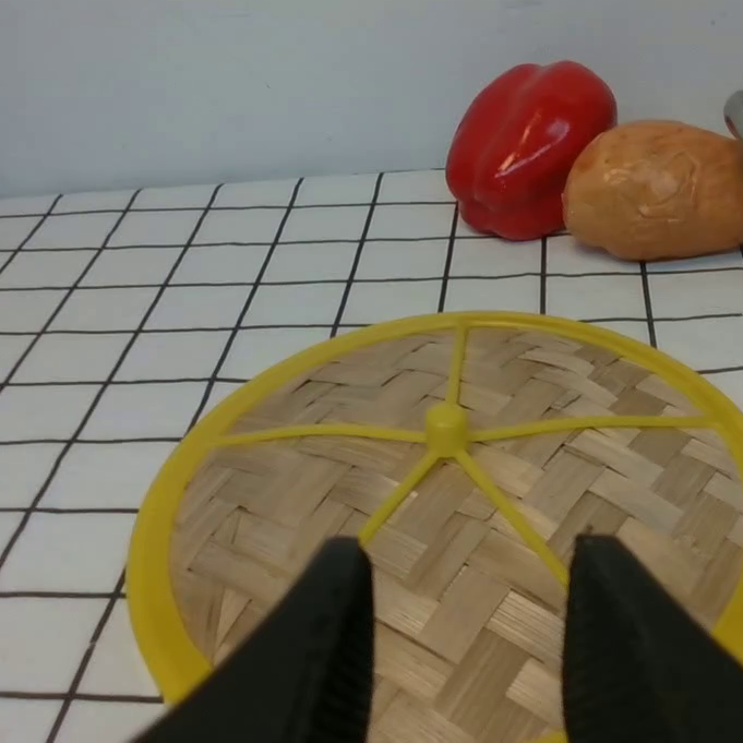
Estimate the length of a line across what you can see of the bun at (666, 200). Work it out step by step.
Real size ~ 6.1 cm
Endpoints: (666, 120), (666, 259)
Size in the image = 259 - 120 = 139 px
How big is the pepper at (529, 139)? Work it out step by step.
Real size ~ 9.1 cm
Endpoints: (484, 234), (567, 61)
Size in the image = sqrt((567 - 484)**2 + (234 - 61)**2) = 192 px
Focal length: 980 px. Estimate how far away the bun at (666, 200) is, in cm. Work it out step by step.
Distance from the camera = focal length * real size / size in the image = 980 * 6.1 / 139 = 43.0 cm
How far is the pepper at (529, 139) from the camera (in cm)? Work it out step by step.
Distance from the camera = focal length * real size / size in the image = 980 * 9.1 / 192 = 46.4 cm
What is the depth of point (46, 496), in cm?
36.3
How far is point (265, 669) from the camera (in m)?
0.084
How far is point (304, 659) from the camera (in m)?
0.085
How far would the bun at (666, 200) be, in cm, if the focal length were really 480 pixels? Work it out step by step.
Distance from the camera = focal length * real size / size in the image = 480 * 6.1 / 139 = 21.1 cm
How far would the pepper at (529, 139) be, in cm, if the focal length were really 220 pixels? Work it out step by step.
Distance from the camera = focal length * real size / size in the image = 220 * 9.1 / 192 = 10.4 cm
